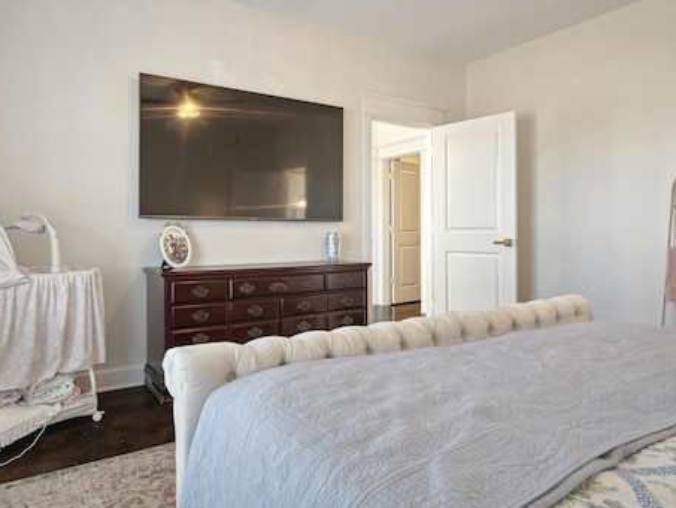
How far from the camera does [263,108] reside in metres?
3.40

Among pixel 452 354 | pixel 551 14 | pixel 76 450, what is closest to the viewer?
pixel 452 354

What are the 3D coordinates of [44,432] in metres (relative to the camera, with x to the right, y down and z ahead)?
(-1.48, 0.89, 2.20)

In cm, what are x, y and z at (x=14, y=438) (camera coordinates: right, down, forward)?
(-149, 85, 200)

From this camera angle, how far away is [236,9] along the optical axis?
3.27 metres

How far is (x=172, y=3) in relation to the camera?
3.00 m

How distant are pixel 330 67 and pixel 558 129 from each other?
2047 mm

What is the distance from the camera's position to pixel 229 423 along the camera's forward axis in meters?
0.98

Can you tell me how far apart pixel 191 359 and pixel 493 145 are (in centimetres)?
362

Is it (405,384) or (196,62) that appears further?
(196,62)

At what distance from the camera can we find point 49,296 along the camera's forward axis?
6.80 feet

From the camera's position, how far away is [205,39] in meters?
3.14

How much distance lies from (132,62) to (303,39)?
1403 mm

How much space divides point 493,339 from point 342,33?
314 centimetres

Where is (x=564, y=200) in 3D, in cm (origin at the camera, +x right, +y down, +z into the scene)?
(192, -46, 409)

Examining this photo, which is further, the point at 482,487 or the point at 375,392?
the point at 375,392

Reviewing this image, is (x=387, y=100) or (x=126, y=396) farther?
(x=387, y=100)

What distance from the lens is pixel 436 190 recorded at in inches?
178

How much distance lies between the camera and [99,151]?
277cm

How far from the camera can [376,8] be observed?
11.3ft

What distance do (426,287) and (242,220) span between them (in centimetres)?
257

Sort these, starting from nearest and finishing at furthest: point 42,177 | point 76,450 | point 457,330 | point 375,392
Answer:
point 375,392 → point 457,330 → point 76,450 → point 42,177

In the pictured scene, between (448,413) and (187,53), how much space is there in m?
3.02
